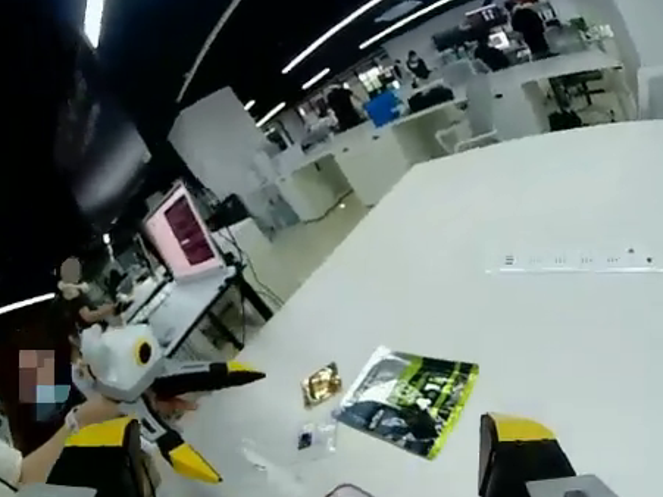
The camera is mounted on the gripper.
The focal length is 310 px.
<question>Tell me the distance from the viewpoint to the surface at [496, 300]. Give it in mm. Roughly is fine. Reply in plain English.</question>
<answer>Around 373 millimetres.</answer>
<question>What's the range from the camera to the surface at [225, 283] in mm? Roughly is fine. Reply in plain English.</question>
<answer>It's roughly 679 millimetres from the lens.</answer>
<question>Give me the depth of the surface at [380, 133]. Give it in mm. Roughly is fine. Reply in plain English.</question>
<answer>Its depth is about 2523 millimetres.</answer>
<question>I need to know if the surface at [291, 244] is closer than 2000 millimetres to the camera. (Y/N)</question>
<answer>N</answer>
